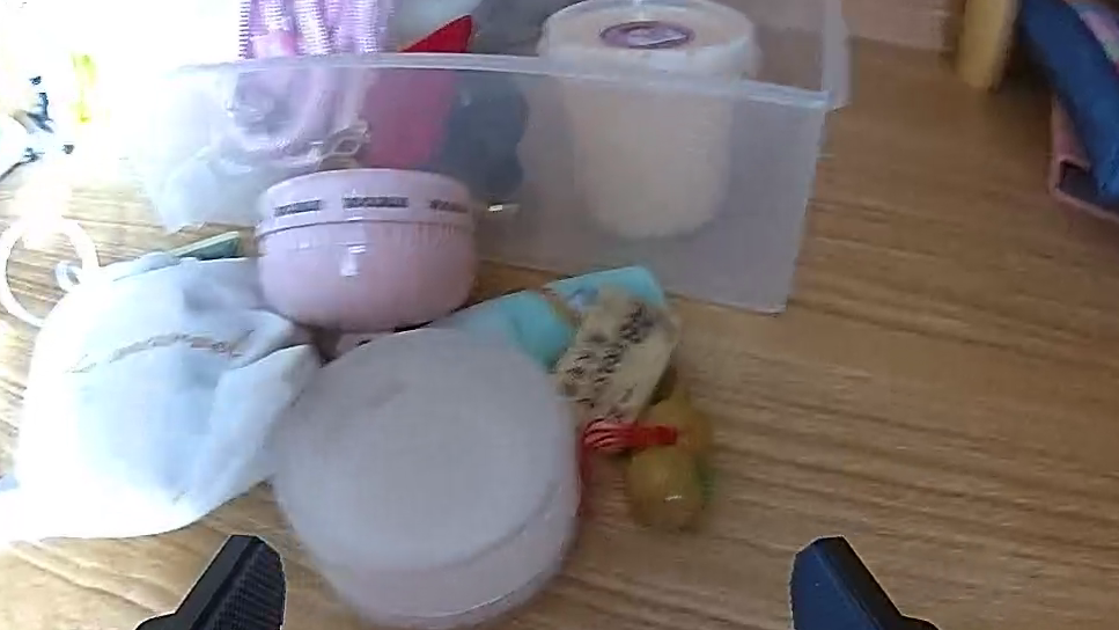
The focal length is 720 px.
Turn this photo 90° to the right: does the tag @ x=604, y=331 end up below or above the white drawstring pouch?
a) below b) above
a) below
Always grabbing the rightmost remaining item in view, which of the tag @ x=604, y=331 or the white drawstring pouch gets picked second?
a) the white drawstring pouch b) the tag
a) the white drawstring pouch
